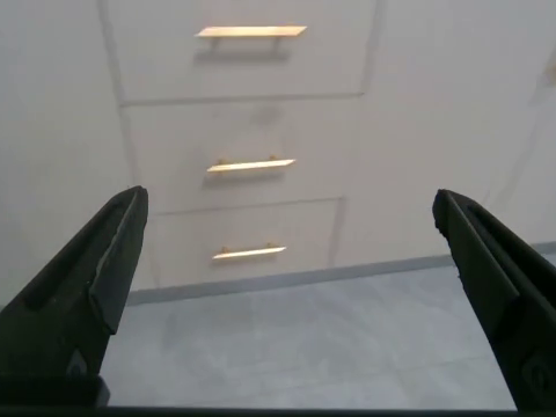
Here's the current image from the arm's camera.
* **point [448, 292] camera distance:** 1.019 m
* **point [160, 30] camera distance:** 0.525 m
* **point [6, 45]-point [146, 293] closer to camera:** point [6, 45]
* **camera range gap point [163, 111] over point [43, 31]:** 0.107 m
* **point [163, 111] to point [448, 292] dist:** 0.851 m
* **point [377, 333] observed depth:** 0.900 m
